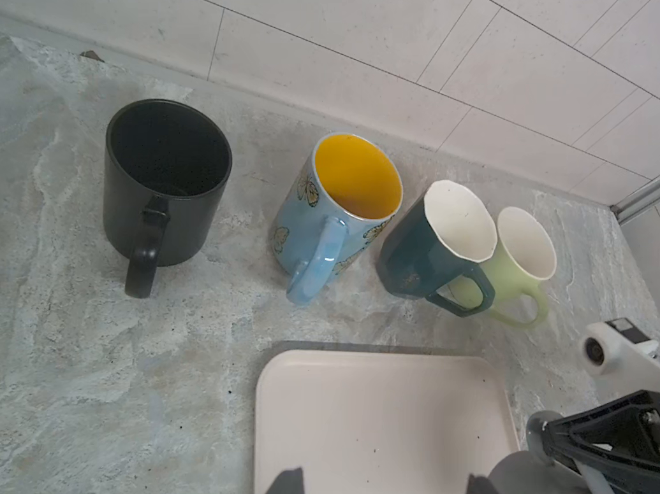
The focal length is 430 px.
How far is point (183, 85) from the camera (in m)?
0.46
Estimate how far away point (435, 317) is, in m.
0.48
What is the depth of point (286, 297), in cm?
39.8
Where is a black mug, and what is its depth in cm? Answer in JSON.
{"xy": [167, 148], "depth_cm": 33.8}
